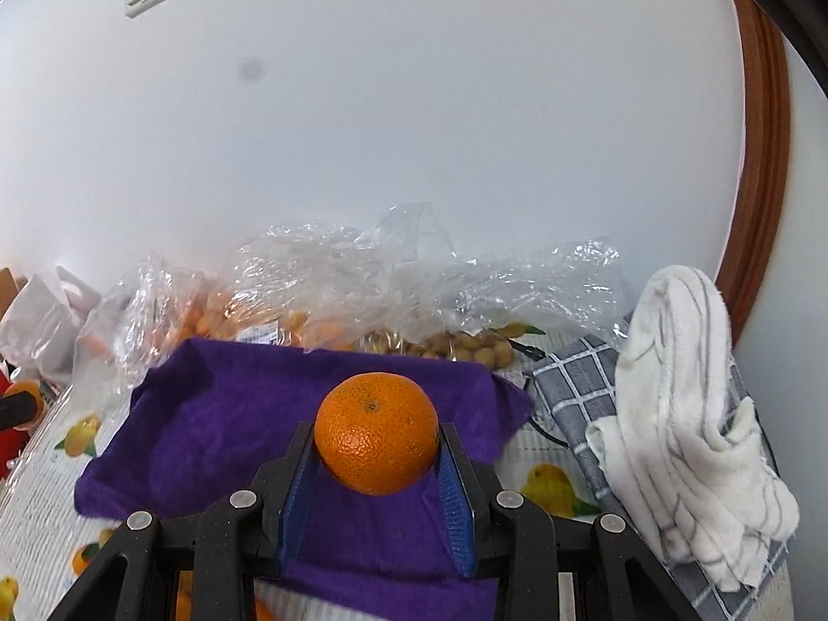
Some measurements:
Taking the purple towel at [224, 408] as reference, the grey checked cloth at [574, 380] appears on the right side in the photo.
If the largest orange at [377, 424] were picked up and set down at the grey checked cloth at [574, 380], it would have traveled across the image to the right.
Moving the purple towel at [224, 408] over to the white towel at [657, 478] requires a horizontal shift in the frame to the right.
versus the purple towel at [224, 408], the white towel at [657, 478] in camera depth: closer
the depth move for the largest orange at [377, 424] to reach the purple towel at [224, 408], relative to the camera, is farther
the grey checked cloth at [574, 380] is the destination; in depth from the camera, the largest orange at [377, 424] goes farther
